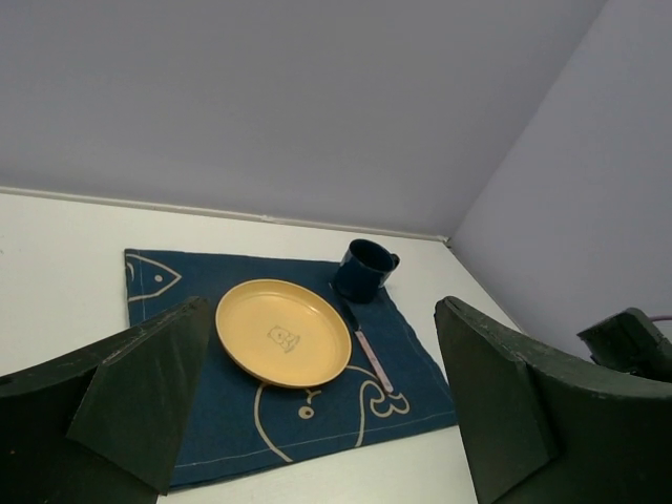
Input: what is distance of point (161,30) to the camera
Use m. Reply in plain English.
Output: Roughly 0.583m from the viewpoint.
Input: Guess how far point (278,254) is from the lens. Use m. Reply in plain English.
Output: Estimated at 0.761m.
Input: Tell me which of point (289,212) and point (182,475) sits nearer to the lens. Reply in plain English.
Output: Looks like point (182,475).
Input: Report the depth value at point (442,53). Use m. Reply in plain English.
Output: It's 0.778m away.
Input: Point (566,144): less than 2m from camera?
Output: yes
Input: Find the real distance, not the image one, between point (566,144) and point (442,53). Use m. Reply in plain English.
Output: Looks like 0.359m.
